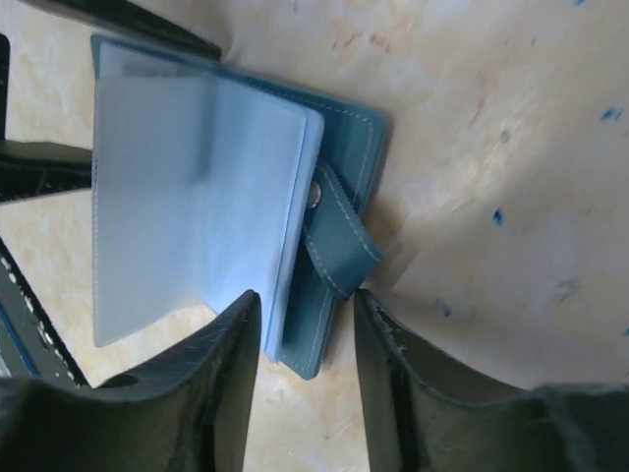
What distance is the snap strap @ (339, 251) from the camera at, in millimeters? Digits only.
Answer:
138
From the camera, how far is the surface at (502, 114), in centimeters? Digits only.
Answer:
11.2
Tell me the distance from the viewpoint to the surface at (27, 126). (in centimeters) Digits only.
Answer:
29.0
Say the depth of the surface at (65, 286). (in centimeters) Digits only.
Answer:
31.0
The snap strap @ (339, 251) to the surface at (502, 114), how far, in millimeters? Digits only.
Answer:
62
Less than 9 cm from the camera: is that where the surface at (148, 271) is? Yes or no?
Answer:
no
